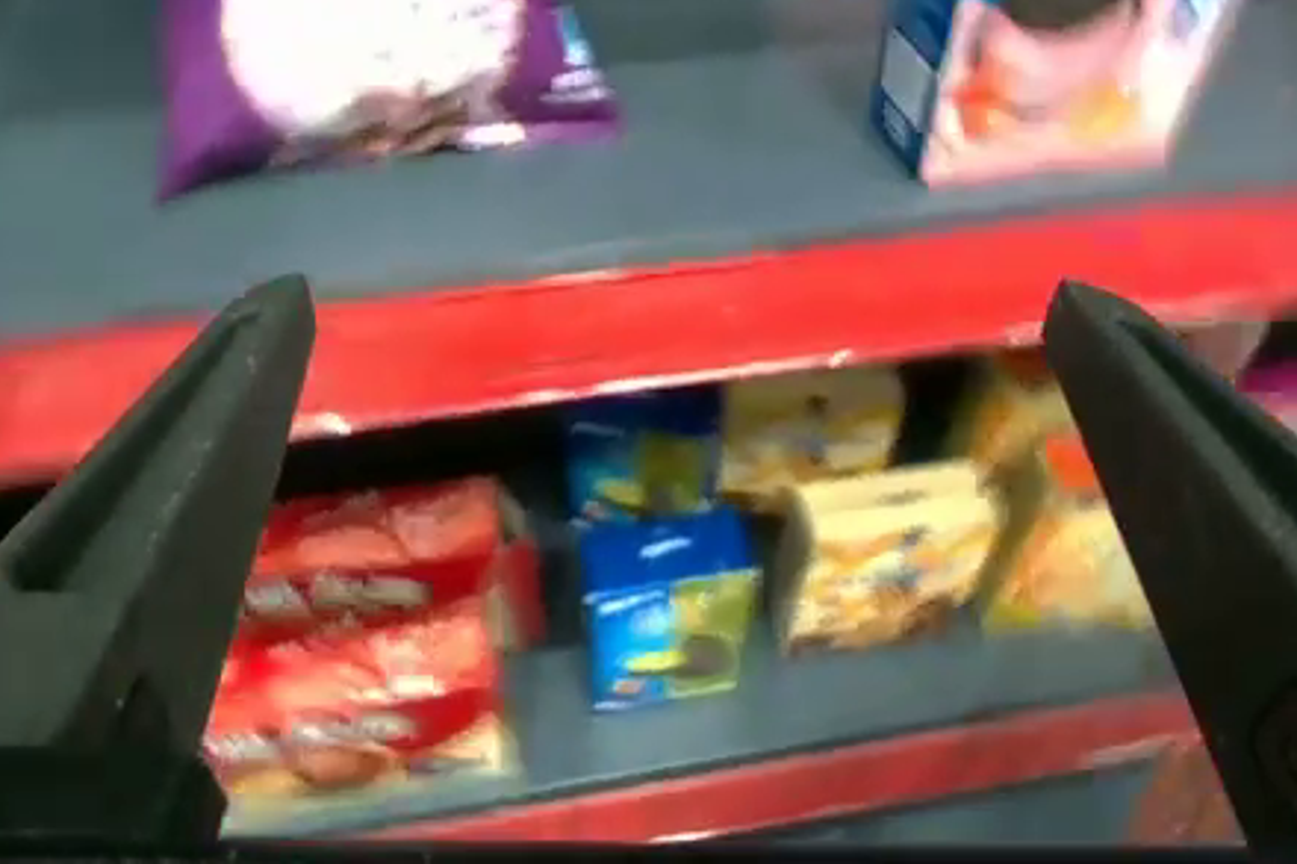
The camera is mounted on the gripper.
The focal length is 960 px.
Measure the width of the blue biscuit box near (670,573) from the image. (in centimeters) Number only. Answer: 10.4
